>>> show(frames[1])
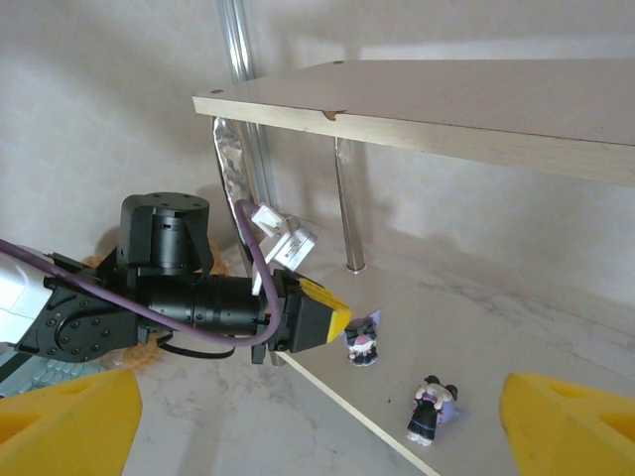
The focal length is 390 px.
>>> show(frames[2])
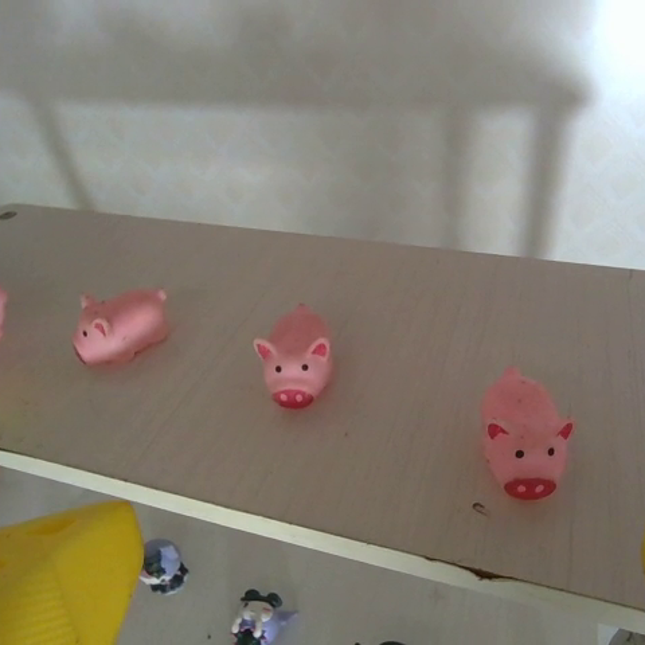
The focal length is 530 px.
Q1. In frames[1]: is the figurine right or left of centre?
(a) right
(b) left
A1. a

